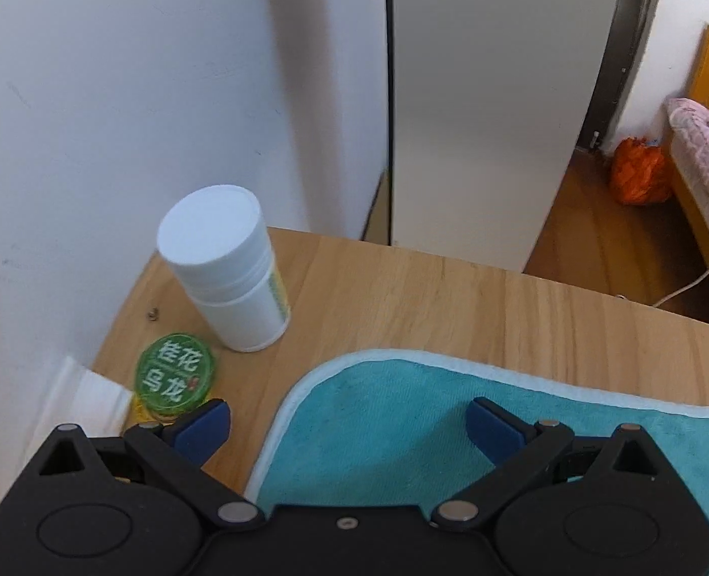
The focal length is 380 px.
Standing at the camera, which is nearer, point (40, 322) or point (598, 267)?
point (40, 322)

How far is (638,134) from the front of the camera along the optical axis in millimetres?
1208

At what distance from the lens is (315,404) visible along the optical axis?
5.81 inches

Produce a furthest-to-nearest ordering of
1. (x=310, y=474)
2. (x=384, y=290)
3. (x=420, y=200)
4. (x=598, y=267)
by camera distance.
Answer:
(x=598, y=267) > (x=420, y=200) > (x=384, y=290) > (x=310, y=474)

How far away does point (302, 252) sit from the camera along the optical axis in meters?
0.195

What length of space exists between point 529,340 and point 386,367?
0.068m

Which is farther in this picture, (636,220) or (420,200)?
(636,220)

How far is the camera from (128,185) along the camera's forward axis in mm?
180

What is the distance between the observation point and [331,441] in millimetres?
139

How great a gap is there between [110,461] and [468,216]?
0.384 m

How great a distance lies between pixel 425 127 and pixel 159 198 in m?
0.228

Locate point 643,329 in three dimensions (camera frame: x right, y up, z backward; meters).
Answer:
(0.155, -0.020, -0.159)

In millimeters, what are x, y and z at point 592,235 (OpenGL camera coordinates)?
(851, 197, -1158)

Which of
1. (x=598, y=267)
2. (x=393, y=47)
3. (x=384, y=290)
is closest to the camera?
(x=384, y=290)

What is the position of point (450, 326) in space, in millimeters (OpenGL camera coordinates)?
(43, -17, -167)

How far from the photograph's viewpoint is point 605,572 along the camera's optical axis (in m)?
0.035

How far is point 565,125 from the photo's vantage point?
0.254 meters

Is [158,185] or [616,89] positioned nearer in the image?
[158,185]

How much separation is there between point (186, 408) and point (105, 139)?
141 millimetres

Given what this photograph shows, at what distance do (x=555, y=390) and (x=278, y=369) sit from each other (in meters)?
0.122

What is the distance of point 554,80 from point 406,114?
133mm

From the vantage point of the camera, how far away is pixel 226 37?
22.0 centimetres

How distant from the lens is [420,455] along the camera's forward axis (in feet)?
0.440
